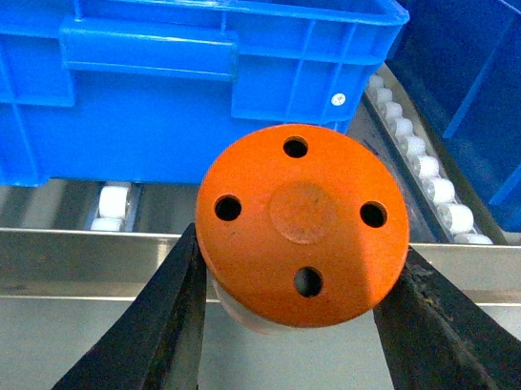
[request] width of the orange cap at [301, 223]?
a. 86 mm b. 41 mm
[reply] b
